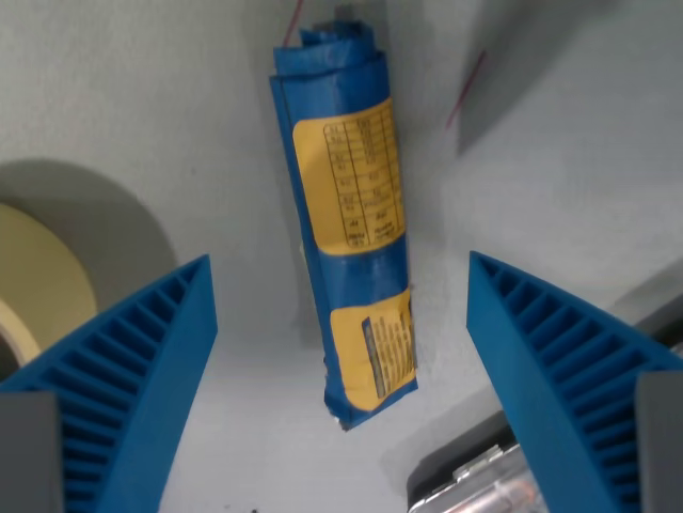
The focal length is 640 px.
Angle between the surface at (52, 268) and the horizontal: 89 deg
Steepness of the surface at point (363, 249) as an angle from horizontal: 4 deg
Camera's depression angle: 65 deg
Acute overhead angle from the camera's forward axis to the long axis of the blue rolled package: 7 deg
